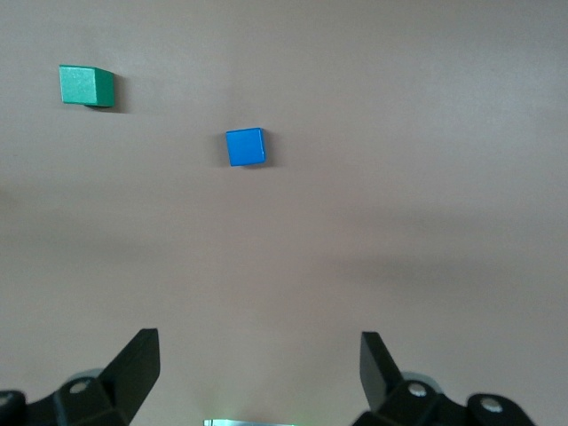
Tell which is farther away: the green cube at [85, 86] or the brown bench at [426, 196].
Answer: The brown bench.
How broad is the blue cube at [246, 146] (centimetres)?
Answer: 5 centimetres.
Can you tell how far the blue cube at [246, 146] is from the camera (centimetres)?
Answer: 49 centimetres.
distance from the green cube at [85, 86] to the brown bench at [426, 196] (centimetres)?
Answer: 53 centimetres.
